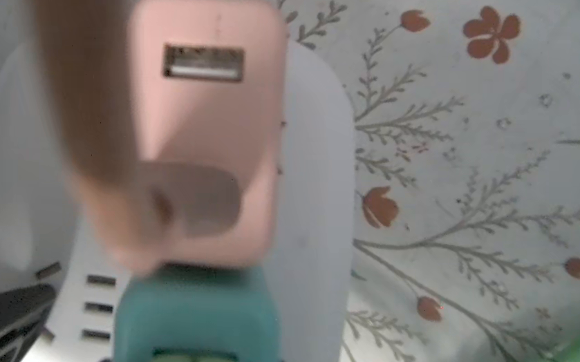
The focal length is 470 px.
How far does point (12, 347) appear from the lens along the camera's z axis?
95mm

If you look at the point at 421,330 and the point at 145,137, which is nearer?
the point at 145,137

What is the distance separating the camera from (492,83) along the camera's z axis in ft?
0.513

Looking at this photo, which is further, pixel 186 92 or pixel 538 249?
pixel 538 249

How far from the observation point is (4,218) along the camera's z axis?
0.362 ft

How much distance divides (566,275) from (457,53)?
0.069 meters

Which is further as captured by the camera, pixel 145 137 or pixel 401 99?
pixel 401 99

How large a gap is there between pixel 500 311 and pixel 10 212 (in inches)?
5.66

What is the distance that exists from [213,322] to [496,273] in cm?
11.3

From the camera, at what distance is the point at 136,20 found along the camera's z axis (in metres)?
0.067

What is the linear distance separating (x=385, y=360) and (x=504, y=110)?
0.080 metres

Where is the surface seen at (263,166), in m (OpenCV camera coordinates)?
(-0.005, -0.002, 0.073)

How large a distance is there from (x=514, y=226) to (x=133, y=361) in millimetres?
126

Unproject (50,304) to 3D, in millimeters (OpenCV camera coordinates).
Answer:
(-58, 28, 107)

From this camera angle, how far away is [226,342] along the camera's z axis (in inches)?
2.86

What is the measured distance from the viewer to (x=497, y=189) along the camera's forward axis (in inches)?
6.22

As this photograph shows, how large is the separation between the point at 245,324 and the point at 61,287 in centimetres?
6.5

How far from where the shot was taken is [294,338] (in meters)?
0.118

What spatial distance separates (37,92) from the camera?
11.0cm

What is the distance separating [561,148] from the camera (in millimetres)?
160

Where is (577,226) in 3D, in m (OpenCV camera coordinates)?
(0.082, 0.011, 0.161)
